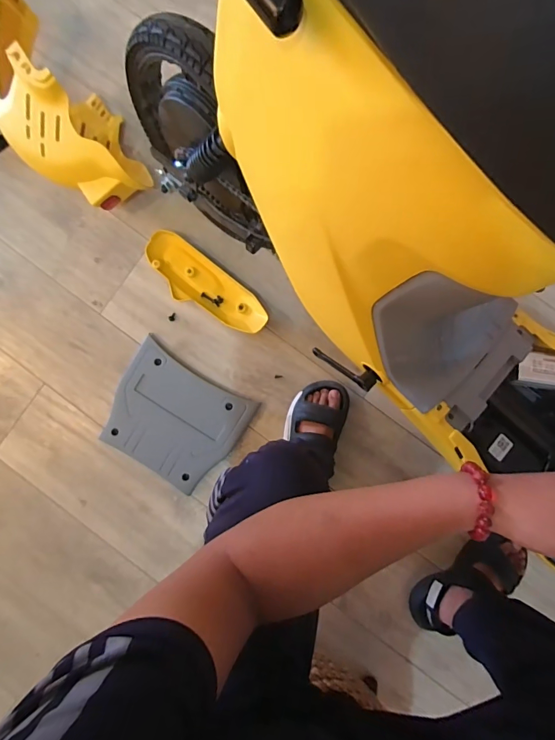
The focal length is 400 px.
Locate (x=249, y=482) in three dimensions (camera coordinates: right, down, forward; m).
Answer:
(-0.029, 0.115, 0.411)

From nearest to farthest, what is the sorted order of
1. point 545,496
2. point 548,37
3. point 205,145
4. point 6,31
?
point 548,37 → point 545,496 → point 205,145 → point 6,31

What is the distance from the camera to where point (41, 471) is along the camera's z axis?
0.88 meters

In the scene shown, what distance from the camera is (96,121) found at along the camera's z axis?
2.892ft

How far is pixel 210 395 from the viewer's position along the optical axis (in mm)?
872

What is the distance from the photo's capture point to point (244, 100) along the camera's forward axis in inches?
14.25

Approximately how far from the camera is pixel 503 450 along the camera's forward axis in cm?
60.2

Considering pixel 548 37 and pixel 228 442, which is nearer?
pixel 548 37

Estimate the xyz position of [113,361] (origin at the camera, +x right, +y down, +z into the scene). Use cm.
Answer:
(-36.1, -1.9, 88.2)

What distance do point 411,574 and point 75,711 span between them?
80.9 centimetres

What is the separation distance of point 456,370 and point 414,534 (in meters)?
0.33

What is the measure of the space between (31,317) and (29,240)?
176mm

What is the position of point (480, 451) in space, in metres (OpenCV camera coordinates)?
(0.305, 0.122, 0.600)

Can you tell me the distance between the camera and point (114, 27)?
0.90 meters

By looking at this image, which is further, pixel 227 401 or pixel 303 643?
pixel 227 401

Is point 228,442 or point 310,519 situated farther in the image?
point 228,442

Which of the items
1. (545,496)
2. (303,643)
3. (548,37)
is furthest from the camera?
(303,643)

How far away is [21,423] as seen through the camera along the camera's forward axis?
34.81 inches

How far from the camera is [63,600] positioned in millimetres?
862

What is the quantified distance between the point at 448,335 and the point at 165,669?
19.41 inches

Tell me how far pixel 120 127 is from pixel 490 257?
2.911 ft

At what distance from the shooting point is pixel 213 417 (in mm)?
865

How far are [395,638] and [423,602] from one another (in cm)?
12.5
